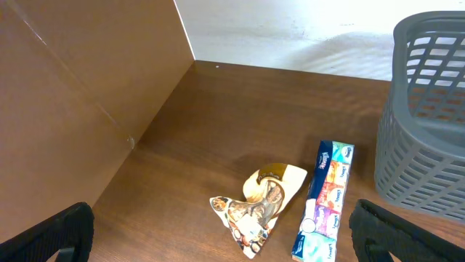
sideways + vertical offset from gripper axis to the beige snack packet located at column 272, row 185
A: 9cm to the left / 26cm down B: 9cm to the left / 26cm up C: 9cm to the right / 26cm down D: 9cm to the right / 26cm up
C: 9cm to the right / 26cm down
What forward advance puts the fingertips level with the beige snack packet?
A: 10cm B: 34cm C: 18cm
B: 34cm
